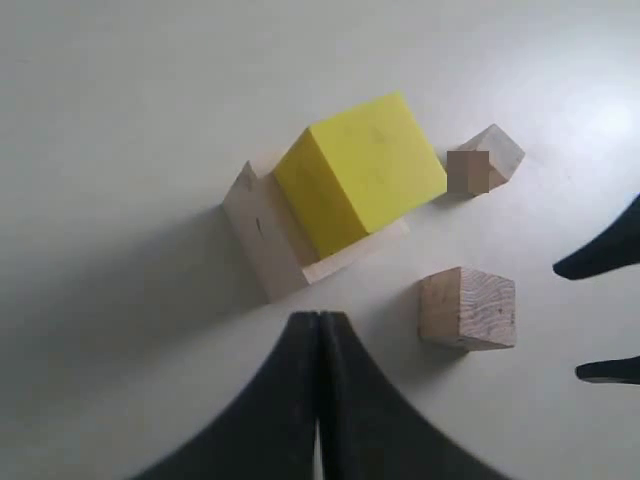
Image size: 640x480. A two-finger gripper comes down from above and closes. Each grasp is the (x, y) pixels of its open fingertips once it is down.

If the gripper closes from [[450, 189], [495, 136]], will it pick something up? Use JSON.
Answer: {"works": true}

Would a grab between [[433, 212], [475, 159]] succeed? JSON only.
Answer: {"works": false, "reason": "finger_hits_object"}

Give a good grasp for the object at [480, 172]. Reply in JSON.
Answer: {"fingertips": [[452, 140], [501, 188]]}

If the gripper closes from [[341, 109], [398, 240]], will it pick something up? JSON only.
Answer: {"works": true}

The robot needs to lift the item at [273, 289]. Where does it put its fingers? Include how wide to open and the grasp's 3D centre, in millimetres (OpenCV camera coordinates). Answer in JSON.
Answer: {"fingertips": [[309, 117], [387, 252]], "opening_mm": 86, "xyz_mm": [16, -18, 269]}

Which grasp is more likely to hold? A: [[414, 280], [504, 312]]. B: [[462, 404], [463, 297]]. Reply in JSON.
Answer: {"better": "A", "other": "finger_hits_object"}

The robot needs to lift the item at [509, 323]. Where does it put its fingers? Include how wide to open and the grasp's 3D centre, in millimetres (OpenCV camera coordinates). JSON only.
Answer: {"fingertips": [[464, 258], [468, 372]], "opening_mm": 87, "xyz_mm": [114, 74, 381]}

